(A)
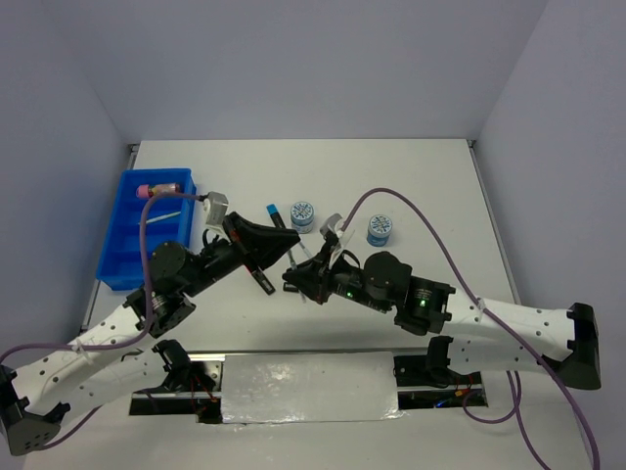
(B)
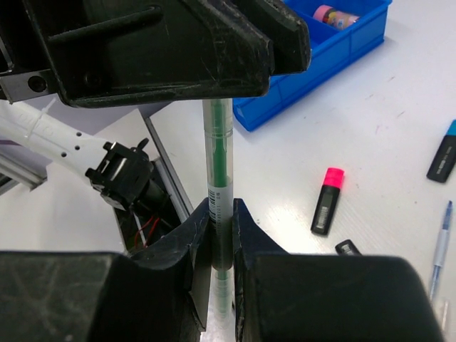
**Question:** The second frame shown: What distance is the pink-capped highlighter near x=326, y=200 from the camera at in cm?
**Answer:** 40.7

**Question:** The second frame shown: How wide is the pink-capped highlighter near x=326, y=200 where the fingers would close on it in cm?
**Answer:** 2.7

